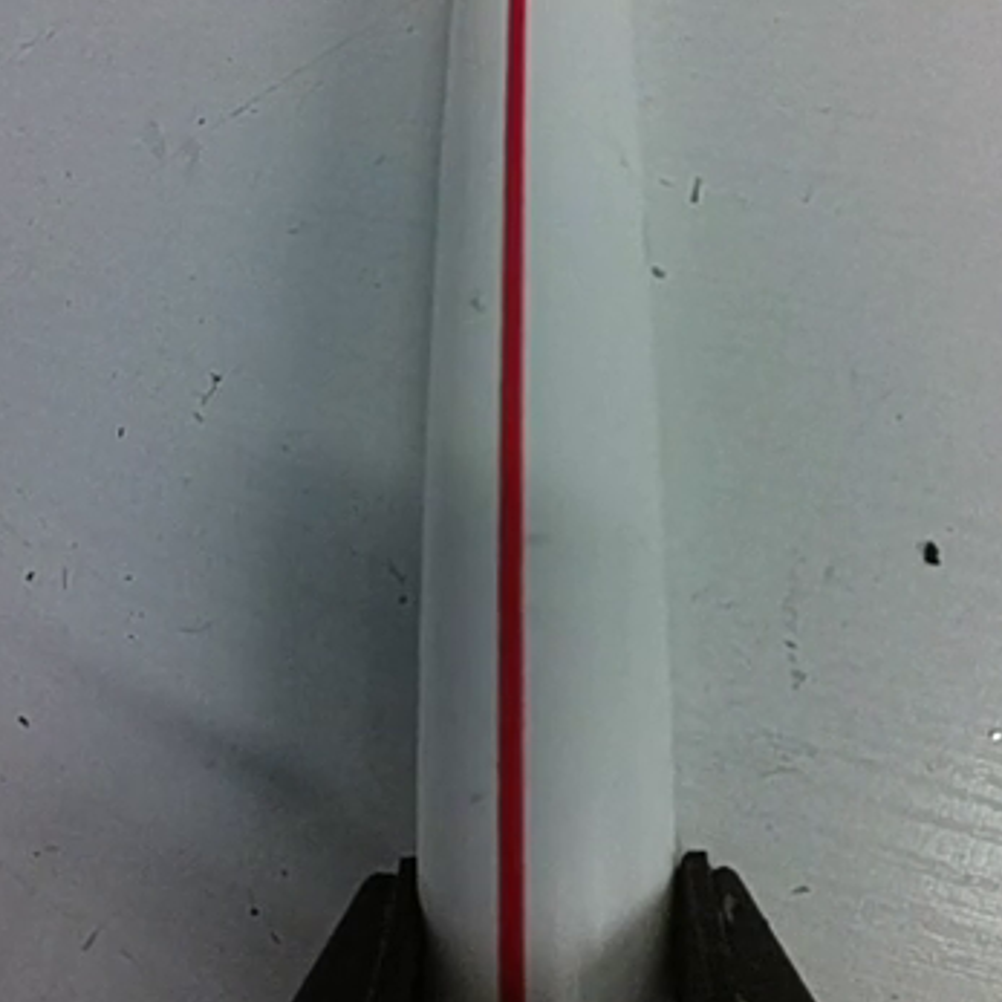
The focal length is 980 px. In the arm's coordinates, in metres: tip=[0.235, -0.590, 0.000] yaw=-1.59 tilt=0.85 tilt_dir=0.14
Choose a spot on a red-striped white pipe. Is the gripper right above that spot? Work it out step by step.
Red-striped white pipe: pixel (547, 688)
Spot straight below the gripper: (567, 907)
Error right in the image ≈ 0.000 m
Error up in the image ≈ 0.023 m
Image right, in the arm's axes = (cos(yaw), sin(yaw)) = (cos(-1.59), sin(-1.59)) = (-0.019, -1.000)
Image up, in the arm's axes = (-sin(yaw), cos(yaw)) = (1.000, -0.019)
Move = error right · image right + error up · image up = 0.000 · (-0.019, -1.000) + 0.023 · (1.000, -0.019) = (0.023, 0.000) m
Target = tip + move = (0.235, -0.590) + (0.023, 0.000) = (0.258, -0.590) m
Distance to move = √(0.023² + 0.000²) = 0.023 m
Lined up (within 0.02 m)? 0.023 ≥ 0.02, so no
